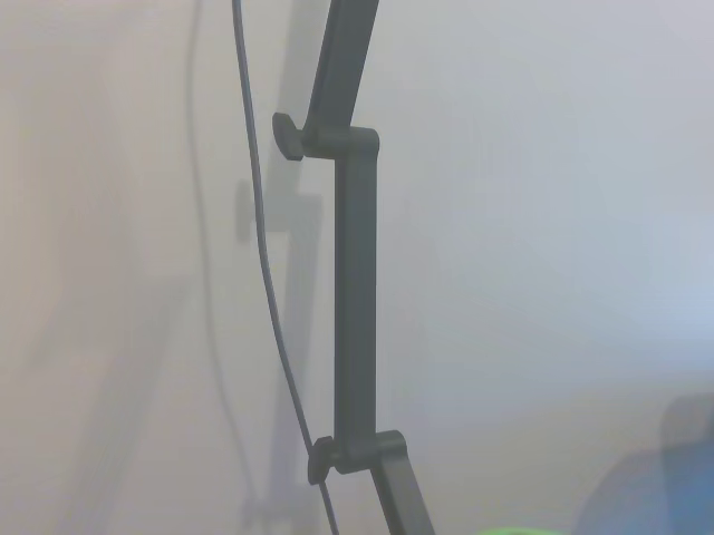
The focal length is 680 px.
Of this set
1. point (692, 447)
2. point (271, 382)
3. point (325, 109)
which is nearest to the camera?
point (325, 109)

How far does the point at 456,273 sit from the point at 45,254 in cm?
37.1

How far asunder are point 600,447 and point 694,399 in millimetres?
159

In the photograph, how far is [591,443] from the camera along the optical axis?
0.86 m

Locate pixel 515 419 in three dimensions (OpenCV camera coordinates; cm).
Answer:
(18.4, 17.1, 79.0)

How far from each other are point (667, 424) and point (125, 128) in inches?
30.27

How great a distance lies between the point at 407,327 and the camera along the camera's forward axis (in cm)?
67.3

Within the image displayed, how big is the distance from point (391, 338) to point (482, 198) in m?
0.16

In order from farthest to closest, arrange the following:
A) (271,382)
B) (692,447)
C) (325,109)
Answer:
(692,447) → (271,382) → (325,109)

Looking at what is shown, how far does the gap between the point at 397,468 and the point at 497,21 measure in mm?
400

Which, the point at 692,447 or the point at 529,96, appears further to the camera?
the point at 692,447

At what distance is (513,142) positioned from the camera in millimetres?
667

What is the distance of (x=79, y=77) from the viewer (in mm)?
484

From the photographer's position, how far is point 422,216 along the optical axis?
64.2 centimetres

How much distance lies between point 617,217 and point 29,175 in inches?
23.14

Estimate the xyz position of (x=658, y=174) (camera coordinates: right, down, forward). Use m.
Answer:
(0.340, -0.109, 0.776)

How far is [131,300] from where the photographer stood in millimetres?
541

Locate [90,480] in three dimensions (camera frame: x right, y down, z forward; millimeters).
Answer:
(-213, 170, 559)

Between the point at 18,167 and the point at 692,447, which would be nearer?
the point at 18,167

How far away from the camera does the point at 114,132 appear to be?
502 millimetres

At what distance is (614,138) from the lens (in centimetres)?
73.0

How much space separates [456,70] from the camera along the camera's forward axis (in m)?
0.61

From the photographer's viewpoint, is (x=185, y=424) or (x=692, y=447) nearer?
(x=185, y=424)
